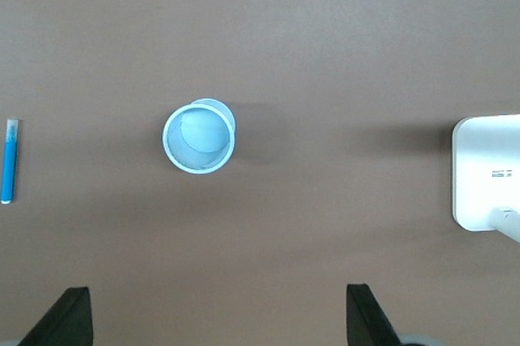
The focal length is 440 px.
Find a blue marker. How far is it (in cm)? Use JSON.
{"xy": [9, 161], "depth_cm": 65.2}
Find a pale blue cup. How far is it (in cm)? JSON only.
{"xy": [200, 137], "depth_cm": 63.3}
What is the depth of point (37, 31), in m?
0.627
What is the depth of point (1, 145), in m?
0.658
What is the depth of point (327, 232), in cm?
65.8
